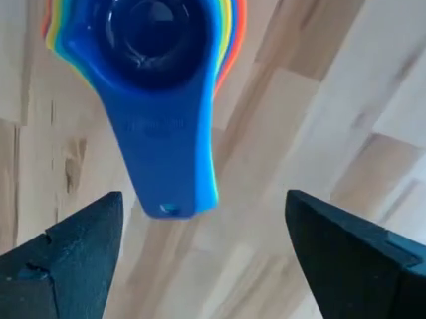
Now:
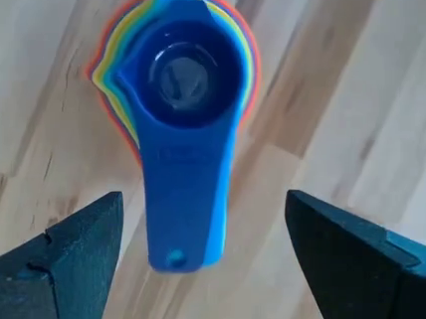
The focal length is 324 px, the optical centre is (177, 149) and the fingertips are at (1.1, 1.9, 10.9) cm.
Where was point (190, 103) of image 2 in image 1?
[160, 59]
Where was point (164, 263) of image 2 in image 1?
[159, 213]
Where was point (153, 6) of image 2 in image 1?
out of view
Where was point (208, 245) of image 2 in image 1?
[198, 197]
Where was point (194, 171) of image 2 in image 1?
[170, 137]
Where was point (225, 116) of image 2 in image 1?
[197, 78]
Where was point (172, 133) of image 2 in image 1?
[139, 102]
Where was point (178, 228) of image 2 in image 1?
[165, 185]
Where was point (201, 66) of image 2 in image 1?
[170, 10]
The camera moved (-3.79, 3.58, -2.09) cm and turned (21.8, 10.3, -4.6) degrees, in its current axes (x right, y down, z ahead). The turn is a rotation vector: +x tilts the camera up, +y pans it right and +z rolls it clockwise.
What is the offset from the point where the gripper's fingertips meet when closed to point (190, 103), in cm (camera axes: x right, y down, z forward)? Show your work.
Match in image 1: (160, 59)
Lens distortion: small
Corrected for the turn = (160, 59) rotated by (-21.8, -10.3, 4.6) degrees = (104, 181)
Shift in x = 104 - 190 = -86 px
Pixels from centre = 104 - 177 = -73 px
Depth = (focal length × move right - pixels from centre × move ahead) / shift = (324 × (-3.79) - (-73) × (-2.09)) / (-86) = (-1227.96 - 152.57) / (-86) = -1380.53 / (-86) = 16.1 cm
Right of the camera = (x - centre x) × depth / focal length = (190 - 177) × 16.1 / 324 = 0.6 cm
Down from the camera = (y - centre y) × depth / focal length = (103 - 149) × 16.1 / 324 = -2.3 cm
From the fingertips = (right, down, depth) - fingertips = (0.6, -2.3, 16.1) - (1.1, 1.9, 10.9) = (-0.5, -4.2, 5.2) cm
Is that point where the fingertips would close? no
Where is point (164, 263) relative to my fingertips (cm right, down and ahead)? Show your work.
Match in image 1: (159, 213)
Lens distortion: small
Corrected for the turn = (159, 213) rotated by (-21.8, -10.3, 4.6) degrees = (78, 359)
Shift in y = 359 - 263 = 96 px
Pixels from centre = 359 - 149 = 210 px
Depth = (focal length × move down - pixels from centre × move ahead) / shift = (324 × 3.58 - 210 × (-2.09)) / 96 = (1159.92 - (-438.9)) / 96 = 1598.82 / 96 = 16.7 cm
Right of the camera = (x - centre x) × depth / focal length = (164 - 177) × 16.7 / 324 = -0.7 cm
Down from the camera = (y - centre y) × depth / focal length = (263 - 149) × 16.7 / 324 = 5.9 cm
From the fingertips = (right, down, depth) - fingertips = (-0.7, 5.9, 16.7) - (1.1, 1.9, 10.9) = (-1.8, 4.0, 5.8) cm
Is that point where the fingertips would close? no
